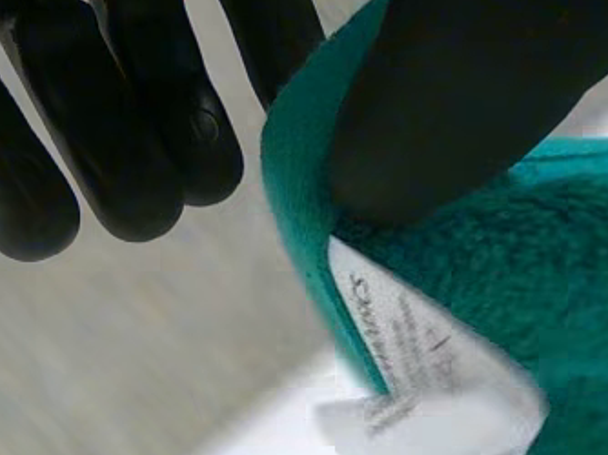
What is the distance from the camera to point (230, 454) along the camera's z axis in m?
0.656

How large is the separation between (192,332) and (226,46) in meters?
0.276

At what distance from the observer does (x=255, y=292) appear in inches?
27.57

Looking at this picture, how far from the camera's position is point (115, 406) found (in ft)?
2.223

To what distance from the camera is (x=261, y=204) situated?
69.5 cm

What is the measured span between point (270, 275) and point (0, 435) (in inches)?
11.96

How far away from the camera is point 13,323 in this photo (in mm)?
650

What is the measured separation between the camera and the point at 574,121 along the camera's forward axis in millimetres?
763

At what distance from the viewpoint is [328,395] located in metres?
0.633

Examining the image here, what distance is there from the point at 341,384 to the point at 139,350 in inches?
7.79

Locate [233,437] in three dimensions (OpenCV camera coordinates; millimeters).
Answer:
(-68, 203, 681)

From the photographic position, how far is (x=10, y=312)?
0.648 metres

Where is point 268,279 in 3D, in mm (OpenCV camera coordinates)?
(-36, 51, 702)

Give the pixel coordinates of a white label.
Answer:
[428,404]
